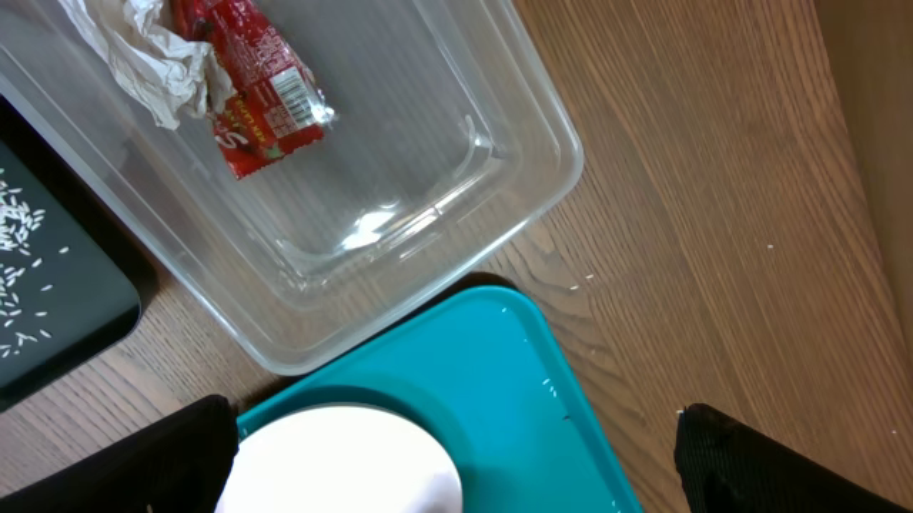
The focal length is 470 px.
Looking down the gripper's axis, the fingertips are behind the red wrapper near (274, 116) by 19.9 centimeters.
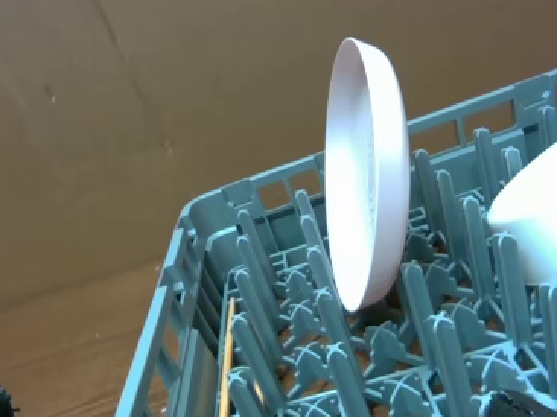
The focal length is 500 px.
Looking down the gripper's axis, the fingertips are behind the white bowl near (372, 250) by 16.7 centimeters.
